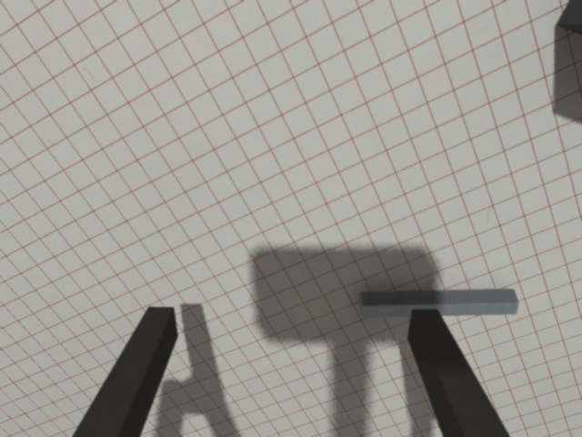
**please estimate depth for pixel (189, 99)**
Approximately 12.6 cm.

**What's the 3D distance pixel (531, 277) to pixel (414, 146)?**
Straight line: 6.6 cm.

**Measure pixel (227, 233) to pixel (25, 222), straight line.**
It comes to 7.2 cm.

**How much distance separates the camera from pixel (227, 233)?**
About 14.4 cm from the camera.

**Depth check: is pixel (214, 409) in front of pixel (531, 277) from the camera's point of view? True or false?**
false

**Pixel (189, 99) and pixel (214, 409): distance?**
Estimated: 13.0 cm.

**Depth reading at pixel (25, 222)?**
Close to 14.6 cm.

